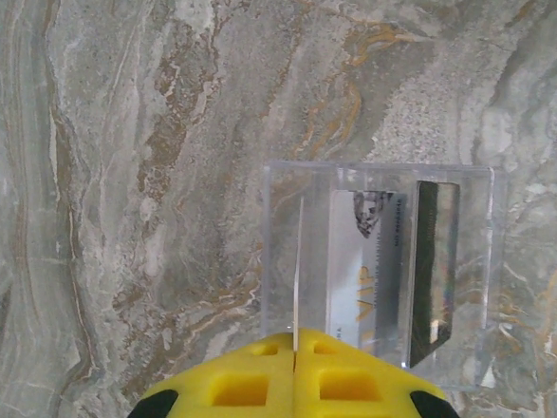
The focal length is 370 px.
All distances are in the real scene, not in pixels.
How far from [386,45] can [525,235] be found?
0.429ft

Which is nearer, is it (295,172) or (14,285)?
(295,172)

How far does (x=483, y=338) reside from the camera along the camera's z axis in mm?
204

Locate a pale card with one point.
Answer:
(364,280)

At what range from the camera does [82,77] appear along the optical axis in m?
0.276

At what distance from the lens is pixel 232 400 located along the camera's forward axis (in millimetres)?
72

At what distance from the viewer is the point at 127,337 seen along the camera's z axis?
0.907 ft

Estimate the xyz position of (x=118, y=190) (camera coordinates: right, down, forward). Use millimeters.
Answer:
(-116, -13, 272)

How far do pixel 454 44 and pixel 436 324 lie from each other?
151 mm

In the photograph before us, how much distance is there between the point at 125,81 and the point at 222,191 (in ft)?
0.353

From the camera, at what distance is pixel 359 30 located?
0.217 metres

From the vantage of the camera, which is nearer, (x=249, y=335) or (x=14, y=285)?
(x=249, y=335)

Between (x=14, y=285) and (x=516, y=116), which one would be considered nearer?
(x=516, y=116)

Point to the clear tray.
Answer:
(282, 223)

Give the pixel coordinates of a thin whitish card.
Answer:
[298,271]

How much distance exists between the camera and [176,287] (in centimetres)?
26.2

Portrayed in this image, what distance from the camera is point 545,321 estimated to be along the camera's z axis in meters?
0.195

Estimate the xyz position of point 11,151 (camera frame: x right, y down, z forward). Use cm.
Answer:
(-21.3, -4.6, 30.0)

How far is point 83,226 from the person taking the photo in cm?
28.3

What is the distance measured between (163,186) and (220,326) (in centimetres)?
10.4
